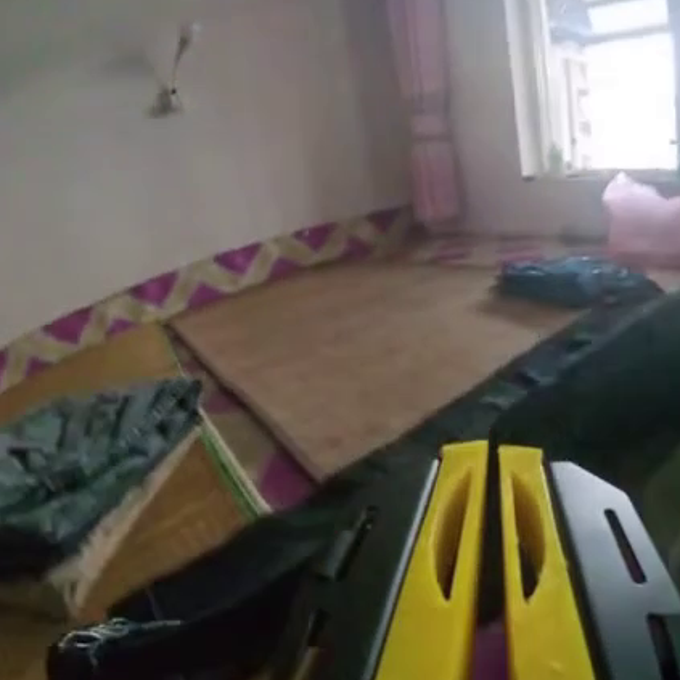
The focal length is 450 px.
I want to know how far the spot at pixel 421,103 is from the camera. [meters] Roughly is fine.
~2.17 m
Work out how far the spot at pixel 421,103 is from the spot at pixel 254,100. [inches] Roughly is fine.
~31 in
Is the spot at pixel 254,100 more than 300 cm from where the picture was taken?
no
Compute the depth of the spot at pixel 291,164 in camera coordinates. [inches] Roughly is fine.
~89 in
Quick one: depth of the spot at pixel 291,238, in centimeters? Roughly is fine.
~232 cm
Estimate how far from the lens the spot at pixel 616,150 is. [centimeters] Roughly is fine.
~165 cm
